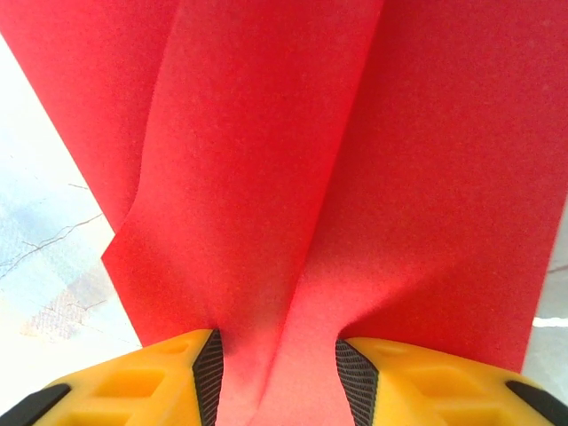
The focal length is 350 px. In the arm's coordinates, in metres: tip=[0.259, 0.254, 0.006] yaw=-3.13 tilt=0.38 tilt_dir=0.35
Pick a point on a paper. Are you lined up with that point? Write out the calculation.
Paper: at (293, 160)
Spot straight below the gripper: (285, 345)
Gap right in the picture ≈ 0.003 m
Gap up in the picture ≈ 0.054 m
Picture right, in the arm's axes = (cos(yaw), sin(yaw)) = (cos(-3.13), sin(-3.13)) = (-1.000, -0.012)
Picture up, in the arm's axes = (-sin(yaw), cos(yaw)) = (0.012, -1.000)
Move = gap right × picture right + gap up × picture up = 0.003 × (-1.000, -0.012) + 0.054 × (0.012, -1.000) = (-0.002, -0.054) m
Goal = tip + move = (0.259, 0.254) + (-0.002, -0.054) = (0.257, 0.200) m
Length of the move = √((-0.002)² + (-0.054)²) = 0.054 m
Lined up (within 0.02 m)? 0.054 ≥ 0.02, so no
